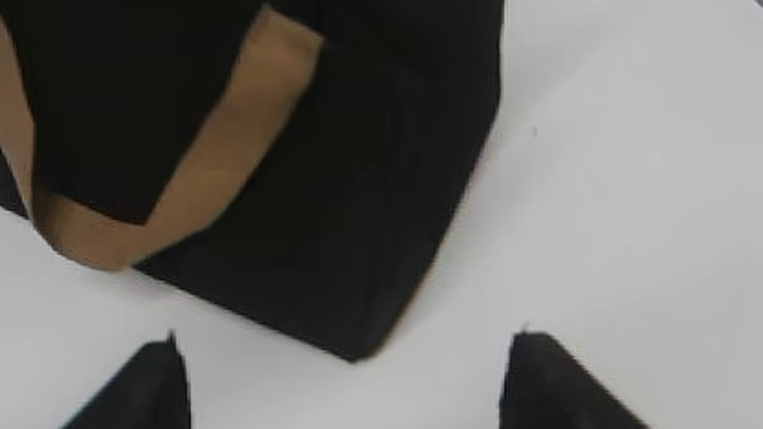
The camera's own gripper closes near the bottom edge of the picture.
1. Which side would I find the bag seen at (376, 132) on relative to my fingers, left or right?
Right.
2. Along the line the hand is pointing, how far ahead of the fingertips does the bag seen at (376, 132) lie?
22.8 cm.
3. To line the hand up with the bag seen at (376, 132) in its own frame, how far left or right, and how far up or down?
1.4 cm right, then 3.7 cm down.
